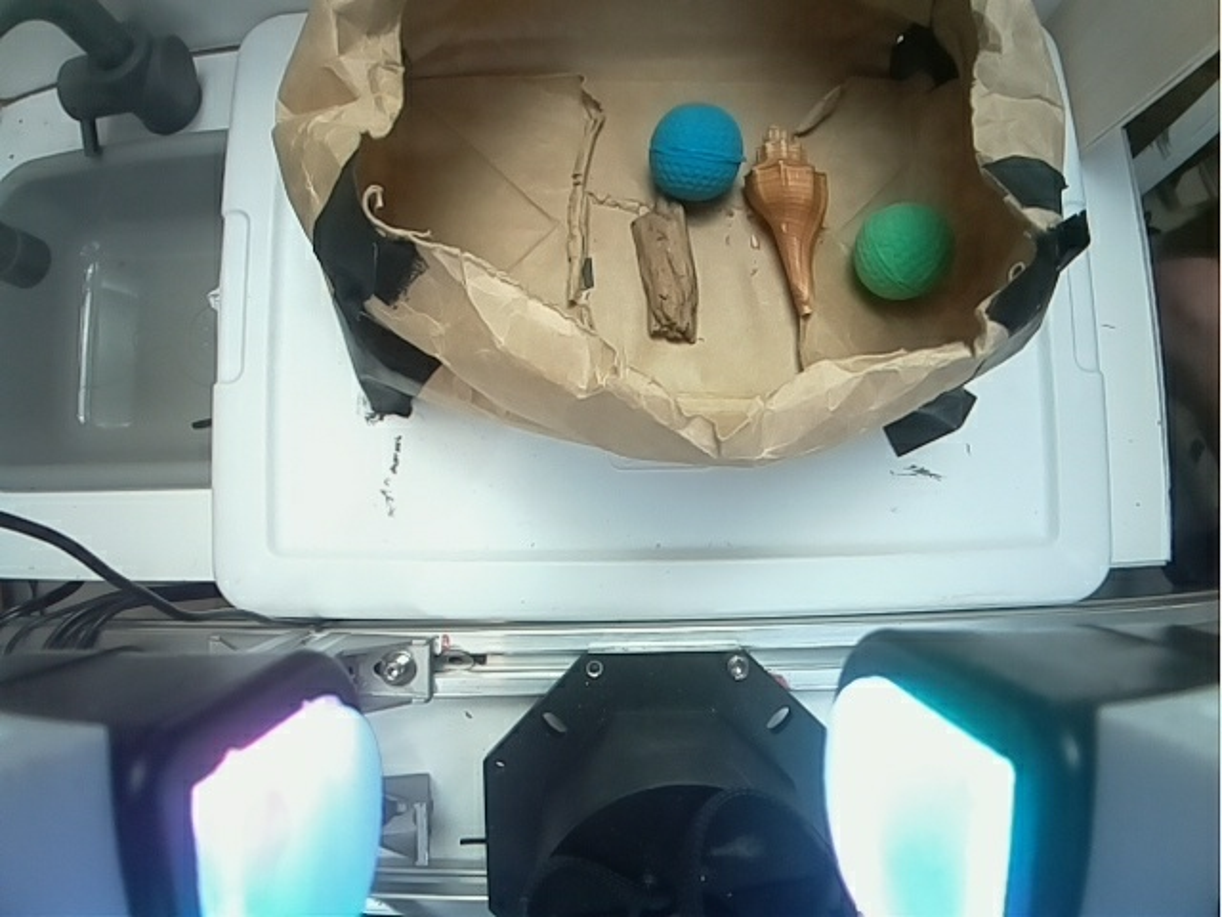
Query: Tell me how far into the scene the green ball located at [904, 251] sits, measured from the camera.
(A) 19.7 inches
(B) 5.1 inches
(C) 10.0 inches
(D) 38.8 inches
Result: (C) 10.0 inches
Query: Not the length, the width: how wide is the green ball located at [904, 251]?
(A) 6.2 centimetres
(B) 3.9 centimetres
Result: (B) 3.9 centimetres
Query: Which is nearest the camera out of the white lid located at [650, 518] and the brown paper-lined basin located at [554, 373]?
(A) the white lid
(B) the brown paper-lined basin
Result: (B) the brown paper-lined basin
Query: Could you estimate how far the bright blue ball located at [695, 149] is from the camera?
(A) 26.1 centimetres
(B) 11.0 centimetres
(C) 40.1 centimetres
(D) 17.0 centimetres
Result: (A) 26.1 centimetres
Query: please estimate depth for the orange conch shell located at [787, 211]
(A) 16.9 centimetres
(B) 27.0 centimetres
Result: (B) 27.0 centimetres
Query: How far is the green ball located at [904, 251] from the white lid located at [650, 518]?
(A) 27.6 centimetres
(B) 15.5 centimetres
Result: (B) 15.5 centimetres
